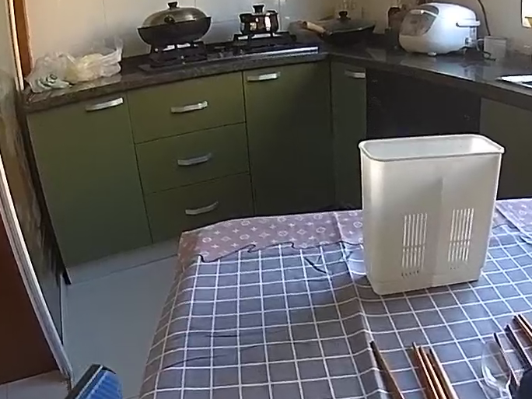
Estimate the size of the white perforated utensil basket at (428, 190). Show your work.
Physical size: about 16.2 cm
Opposite edges: (431, 136), (436, 285)
Apparent size = sqrt((436 - 431)^2 + (285 - 136)^2) = 149 px
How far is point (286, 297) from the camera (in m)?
0.519
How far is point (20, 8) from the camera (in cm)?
160.8
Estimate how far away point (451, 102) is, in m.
1.370
